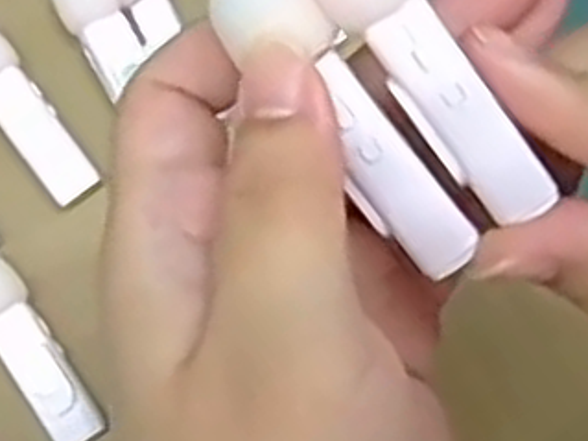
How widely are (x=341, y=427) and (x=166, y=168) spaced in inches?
2.33

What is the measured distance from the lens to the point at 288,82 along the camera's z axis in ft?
0.69

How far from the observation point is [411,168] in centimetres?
22.4

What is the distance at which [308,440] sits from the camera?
0.643 ft

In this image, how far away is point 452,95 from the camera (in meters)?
0.22

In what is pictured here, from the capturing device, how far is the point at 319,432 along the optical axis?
0.20 metres

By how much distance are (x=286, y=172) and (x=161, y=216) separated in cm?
2.8

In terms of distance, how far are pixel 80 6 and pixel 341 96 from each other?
19.0cm

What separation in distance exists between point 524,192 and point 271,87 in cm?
4.9

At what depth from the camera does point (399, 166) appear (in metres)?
0.22

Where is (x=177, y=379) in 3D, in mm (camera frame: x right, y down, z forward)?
(-19, 26, 201)

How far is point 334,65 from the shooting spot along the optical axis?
22.0cm

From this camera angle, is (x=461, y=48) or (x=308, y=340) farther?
(x=461, y=48)

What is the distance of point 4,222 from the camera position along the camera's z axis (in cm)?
38.1

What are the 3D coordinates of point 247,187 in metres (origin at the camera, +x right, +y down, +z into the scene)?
(-0.008, -0.005, 0.205)

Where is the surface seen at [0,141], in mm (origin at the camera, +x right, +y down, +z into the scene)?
(-92, -25, 385)

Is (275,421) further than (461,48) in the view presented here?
No

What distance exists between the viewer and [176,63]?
9.42 inches

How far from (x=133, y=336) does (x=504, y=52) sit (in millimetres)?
81

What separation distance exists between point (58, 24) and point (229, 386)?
0.23 m
